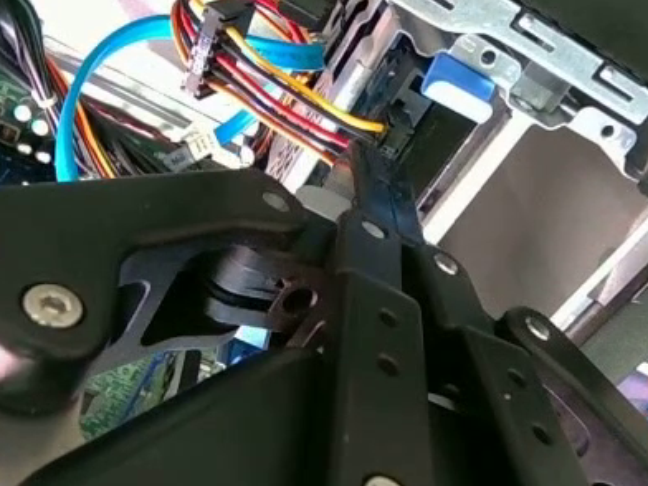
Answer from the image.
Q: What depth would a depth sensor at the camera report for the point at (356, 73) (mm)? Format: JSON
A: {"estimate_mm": 161}
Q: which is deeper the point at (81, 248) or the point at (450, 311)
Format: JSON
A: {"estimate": "point at (450, 311)"}
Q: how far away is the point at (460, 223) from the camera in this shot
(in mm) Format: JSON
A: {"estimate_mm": 306}
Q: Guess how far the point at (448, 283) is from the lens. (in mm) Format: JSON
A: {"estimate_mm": 119}
